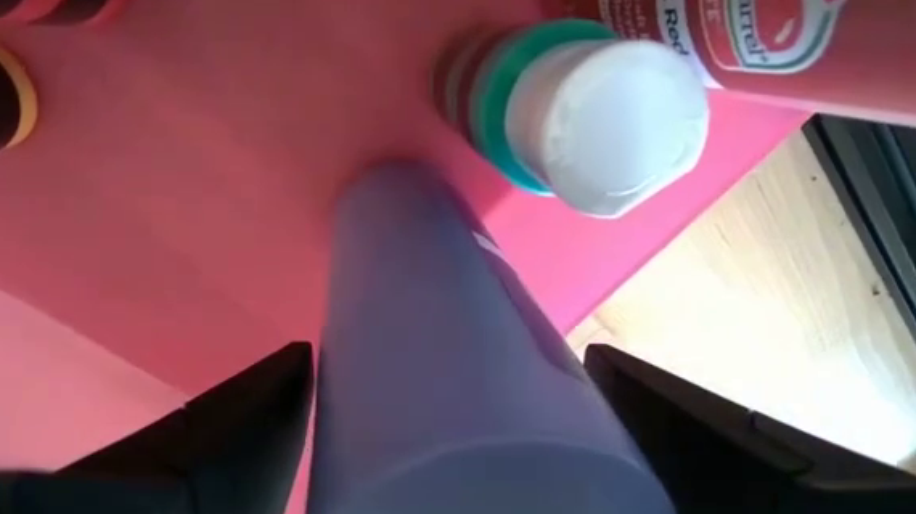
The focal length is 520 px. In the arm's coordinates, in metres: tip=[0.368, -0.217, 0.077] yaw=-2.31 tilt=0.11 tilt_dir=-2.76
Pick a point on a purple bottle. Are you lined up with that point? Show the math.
Purple bottle: pixel (455, 392)
Spot straight below the gripper: (411, 231)
Error right in the image ~ -0.008 m, ignoring height (the point only appears right of the landing spot because of the viewpoint)
Error up in the image ~ 0.021 m, ignoring height (the point only appears below the landing spot because of the viewpoint)
Image right, in the arm's axes = (cos(yaw), sin(yaw)) = (cos(-2.31), sin(-2.31)) = (-0.674, -0.739)
Image up, in the arm's axes = (-sin(yaw), cos(yaw)) = (0.739, -0.674)
Move = error right * image right + error up * image up = -0.008 * (-0.674, -0.739) + 0.021 * (0.739, -0.674) = (0.021, -0.008) m
New position = tip + move = (0.368, -0.217) + (0.021, -0.008) = (0.389, -0.225) m
Distance to move = sqrt(0.021**2 + (-0.008)**2) = 0.022 m
Lined up (within 0.02 m)? 0.022 >= 0.02, so no
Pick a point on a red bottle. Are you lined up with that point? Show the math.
Red bottle: pixel (730, 39)
Spot straight below the gripper: (411, 231)
Error right in the image ~ 0.043 m
Error up in the image ~ 0.062 m
Image right, in the arm's axes = (cos(yaw), sin(yaw)) = (cos(-2.31), sin(-2.31)) = (-0.674, -0.739)
Image up, in the arm's axes = (-sin(yaw), cos(yaw)) = (0.739, -0.674)
Move = error right * image right + error up * image up = 0.043 * (-0.674, -0.739) + 0.062 * (0.739, -0.674) = (0.017, -0.074) m
New position = tip + move = (0.368, -0.217) + (0.017, -0.074) = (0.385, -0.291) m
Distance to move = sqrt(0.017**2 + (-0.074)**2) = 0.076 m
Lined up (within 0.02 m)? 0.076 >= 0.02, so no
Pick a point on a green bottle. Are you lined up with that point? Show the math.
Green bottle: pixel (585, 111)
Spot straight below the gripper: (411, 231)
Error right in the image ~ 0.016 m
Error up in the image ~ 0.052 m
Image right, in the arm's axes = (cos(yaw), sin(yaw)) = (cos(-2.31), sin(-2.31)) = (-0.674, -0.739)
Image up, in the arm's axes = (-sin(yaw), cos(yaw)) = (0.739, -0.674)
Move = error right * image right + error up * image up = 0.016 * (-0.674, -0.739) + 0.052 * (0.739, -0.674) = (0.028, -0.047) m
New position = tip + move = (0.368, -0.217) + (0.028, -0.047) = (0.396, -0.264) m
Distance to move = sqrt(0.028**2 + (-0.047)**2) = 0.055 m
Lined up (within 0.02 m)? 0.055 >= 0.02, so no
